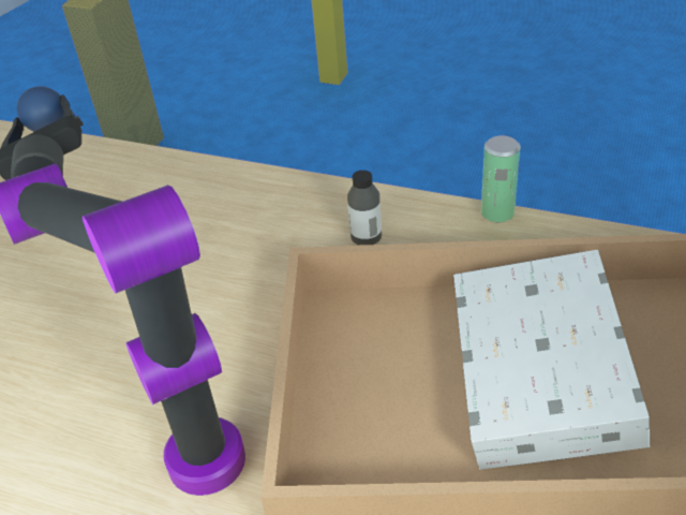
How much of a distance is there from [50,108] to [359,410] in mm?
598

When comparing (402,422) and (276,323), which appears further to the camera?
(276,323)

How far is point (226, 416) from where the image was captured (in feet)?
3.43

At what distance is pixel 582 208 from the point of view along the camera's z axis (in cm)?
254.4

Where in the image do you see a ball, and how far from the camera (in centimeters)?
(39,107), 114.4 centimeters

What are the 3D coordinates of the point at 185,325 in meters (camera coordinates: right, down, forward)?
(-0.152, 0.066, 0.798)

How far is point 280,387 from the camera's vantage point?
3.204 feet

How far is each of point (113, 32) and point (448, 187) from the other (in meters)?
1.18

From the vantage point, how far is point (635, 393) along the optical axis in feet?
2.98

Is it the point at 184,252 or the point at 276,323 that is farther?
the point at 276,323

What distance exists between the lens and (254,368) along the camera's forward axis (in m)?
1.10

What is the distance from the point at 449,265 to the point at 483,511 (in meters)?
0.39

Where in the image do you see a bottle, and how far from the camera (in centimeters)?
[364,209], 122.1 centimeters

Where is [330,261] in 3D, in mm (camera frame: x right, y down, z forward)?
(-17, 5, 1161)

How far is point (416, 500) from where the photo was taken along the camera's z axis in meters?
0.86

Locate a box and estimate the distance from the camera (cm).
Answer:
(547, 363), 97.0 cm

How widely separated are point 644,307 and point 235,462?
596 millimetres

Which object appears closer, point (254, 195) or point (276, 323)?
point (276, 323)

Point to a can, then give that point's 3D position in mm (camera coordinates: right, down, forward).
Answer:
[500, 178], at (236, -118, 1225)

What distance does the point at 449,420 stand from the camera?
1.01m

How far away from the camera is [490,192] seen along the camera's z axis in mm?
1250
